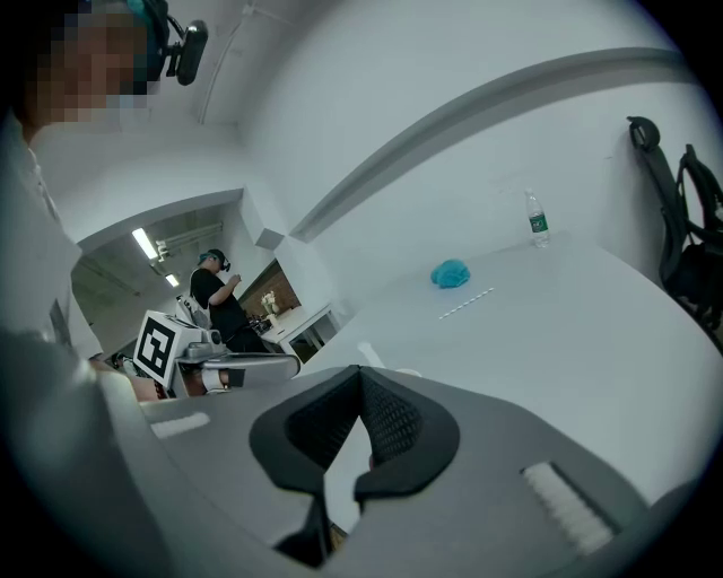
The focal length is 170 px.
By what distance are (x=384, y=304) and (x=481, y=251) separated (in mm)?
622

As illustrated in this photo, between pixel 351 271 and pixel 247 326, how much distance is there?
41.70 inches

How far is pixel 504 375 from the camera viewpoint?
0.689 ft

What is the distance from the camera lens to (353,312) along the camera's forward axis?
1.684 meters

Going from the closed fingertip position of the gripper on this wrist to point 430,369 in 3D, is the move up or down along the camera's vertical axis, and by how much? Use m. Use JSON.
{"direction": "down", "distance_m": 0.120}

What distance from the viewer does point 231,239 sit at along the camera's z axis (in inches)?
111.42

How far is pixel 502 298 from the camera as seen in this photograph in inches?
15.09

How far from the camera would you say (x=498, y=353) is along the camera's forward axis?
25.3 centimetres

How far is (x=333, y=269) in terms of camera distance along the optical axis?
157.9 centimetres

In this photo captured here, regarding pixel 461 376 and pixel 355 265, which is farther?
pixel 355 265

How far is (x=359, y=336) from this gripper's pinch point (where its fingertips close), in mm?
526

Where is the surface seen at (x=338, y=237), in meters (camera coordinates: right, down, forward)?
(-0.196, -0.399, 1.386)

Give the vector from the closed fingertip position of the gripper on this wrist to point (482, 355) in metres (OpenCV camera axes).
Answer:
(0.238, 0.080, 0.167)

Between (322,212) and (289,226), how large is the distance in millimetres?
378

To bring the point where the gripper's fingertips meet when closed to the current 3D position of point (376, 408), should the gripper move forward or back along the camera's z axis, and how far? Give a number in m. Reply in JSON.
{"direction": "back", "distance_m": 0.023}

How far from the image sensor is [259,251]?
228.0 centimetres

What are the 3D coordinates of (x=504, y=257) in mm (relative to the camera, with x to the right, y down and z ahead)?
(589, -114, 583)

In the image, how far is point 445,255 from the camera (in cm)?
95.9

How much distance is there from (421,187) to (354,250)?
2.235 ft

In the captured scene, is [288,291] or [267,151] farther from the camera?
[288,291]

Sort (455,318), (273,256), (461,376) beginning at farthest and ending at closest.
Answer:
(273,256)
(455,318)
(461,376)

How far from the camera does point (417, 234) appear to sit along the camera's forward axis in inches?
39.57

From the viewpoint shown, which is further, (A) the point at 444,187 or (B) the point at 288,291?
(B) the point at 288,291

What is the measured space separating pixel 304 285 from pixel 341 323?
0.535 metres

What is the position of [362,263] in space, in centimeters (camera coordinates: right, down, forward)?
(0.1, -17.6, 135.5)

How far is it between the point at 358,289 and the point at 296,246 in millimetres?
743

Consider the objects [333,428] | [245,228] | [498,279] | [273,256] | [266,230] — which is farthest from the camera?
[245,228]
